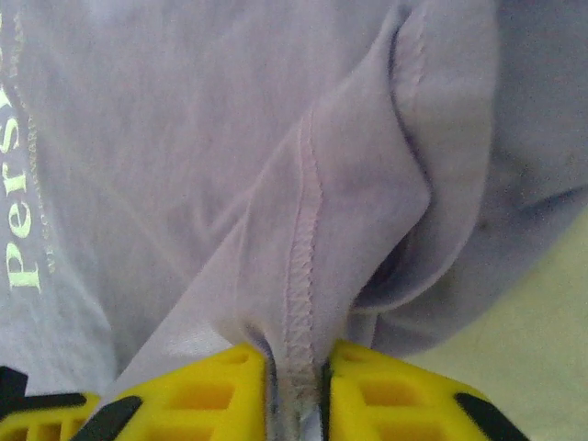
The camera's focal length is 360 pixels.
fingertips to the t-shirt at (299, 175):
0.049 m
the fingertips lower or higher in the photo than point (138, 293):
lower
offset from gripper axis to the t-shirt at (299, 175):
right 0.001 m, up 0.040 m
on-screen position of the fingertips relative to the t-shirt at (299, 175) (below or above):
below
